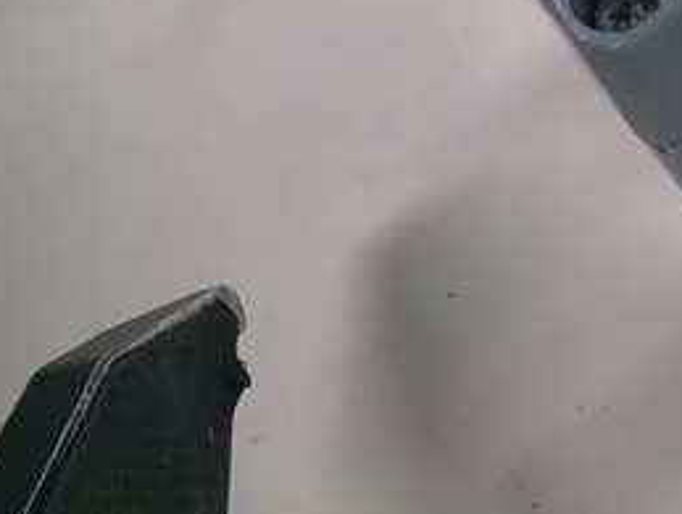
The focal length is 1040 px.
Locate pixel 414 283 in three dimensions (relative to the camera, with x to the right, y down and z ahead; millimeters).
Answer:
(10, 3, 132)

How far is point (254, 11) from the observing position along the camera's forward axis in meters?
0.162

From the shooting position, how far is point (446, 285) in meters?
0.130

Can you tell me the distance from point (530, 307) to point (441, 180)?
2.2 cm

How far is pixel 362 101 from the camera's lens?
14.6 centimetres

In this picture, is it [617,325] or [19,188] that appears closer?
[617,325]

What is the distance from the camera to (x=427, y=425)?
4.92 inches

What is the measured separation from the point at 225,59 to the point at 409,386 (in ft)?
0.208

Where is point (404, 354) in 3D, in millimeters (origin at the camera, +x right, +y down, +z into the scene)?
(8, 12, 130)

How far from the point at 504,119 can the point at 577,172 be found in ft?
0.043

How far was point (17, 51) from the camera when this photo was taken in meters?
0.192

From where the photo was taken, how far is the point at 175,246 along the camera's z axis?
0.517 ft

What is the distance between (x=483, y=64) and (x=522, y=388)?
4.4 cm

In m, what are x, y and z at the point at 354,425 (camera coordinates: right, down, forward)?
(0.002, 0.021, 0.130)

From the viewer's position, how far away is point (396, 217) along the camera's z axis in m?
0.137

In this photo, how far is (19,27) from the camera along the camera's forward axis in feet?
0.636

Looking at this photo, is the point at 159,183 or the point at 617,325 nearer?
the point at 617,325

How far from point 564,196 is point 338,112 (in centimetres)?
3.8

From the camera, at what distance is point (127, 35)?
6.94 inches
